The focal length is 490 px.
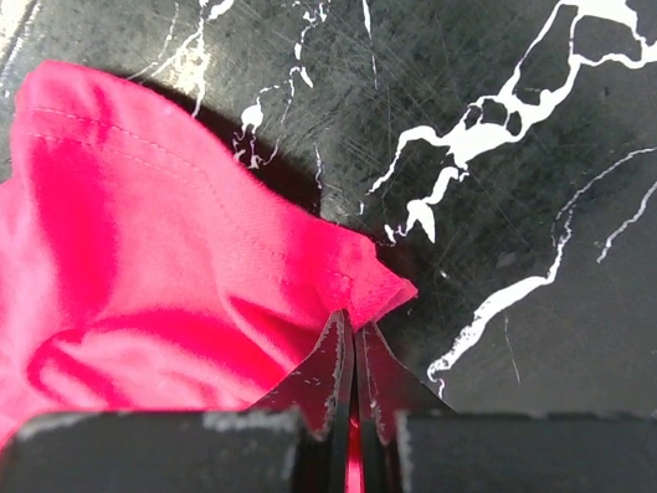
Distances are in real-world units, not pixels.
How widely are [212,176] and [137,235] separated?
0.03 meters

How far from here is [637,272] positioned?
13.8 centimetres

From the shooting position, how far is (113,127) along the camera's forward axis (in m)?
0.14

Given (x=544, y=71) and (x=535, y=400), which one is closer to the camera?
(x=544, y=71)

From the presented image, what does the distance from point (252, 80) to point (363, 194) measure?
4.5cm

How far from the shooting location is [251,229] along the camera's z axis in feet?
0.45

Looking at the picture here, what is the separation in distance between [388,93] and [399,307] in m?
0.06

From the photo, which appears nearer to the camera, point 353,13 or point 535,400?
point 353,13

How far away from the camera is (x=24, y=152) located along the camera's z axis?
0.14 meters

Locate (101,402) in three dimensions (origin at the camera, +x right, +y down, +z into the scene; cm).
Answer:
(-7.2, 5.0, 15.7)

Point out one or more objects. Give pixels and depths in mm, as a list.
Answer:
- hem (266,219): 136 mm

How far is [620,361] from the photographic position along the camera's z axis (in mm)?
146

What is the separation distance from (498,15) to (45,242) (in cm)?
14.1

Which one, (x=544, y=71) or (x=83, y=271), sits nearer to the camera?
(x=544, y=71)

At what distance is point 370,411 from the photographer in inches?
3.04

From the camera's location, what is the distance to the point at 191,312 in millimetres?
150

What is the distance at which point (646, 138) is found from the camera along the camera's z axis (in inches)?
5.06

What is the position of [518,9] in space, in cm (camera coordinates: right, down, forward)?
(5.0, -6.2, 12.5)
